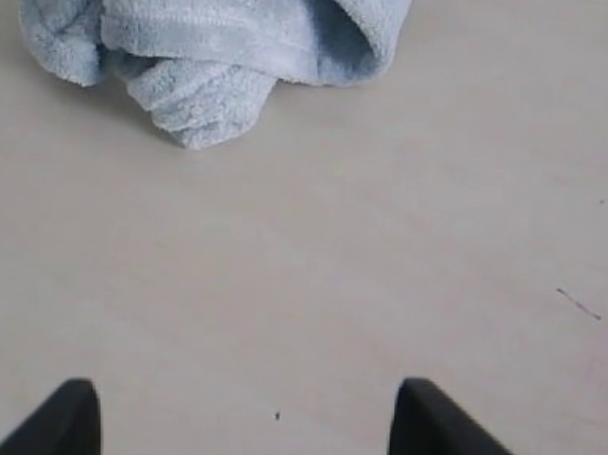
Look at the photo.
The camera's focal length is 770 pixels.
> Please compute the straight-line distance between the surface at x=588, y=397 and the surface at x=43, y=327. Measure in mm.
241
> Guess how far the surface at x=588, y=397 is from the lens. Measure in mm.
340
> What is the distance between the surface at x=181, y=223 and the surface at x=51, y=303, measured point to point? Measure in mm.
74
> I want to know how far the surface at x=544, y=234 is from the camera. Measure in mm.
388
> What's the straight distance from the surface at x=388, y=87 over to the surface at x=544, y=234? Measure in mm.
121
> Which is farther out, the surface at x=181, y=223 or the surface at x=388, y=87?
surface at x=388, y=87
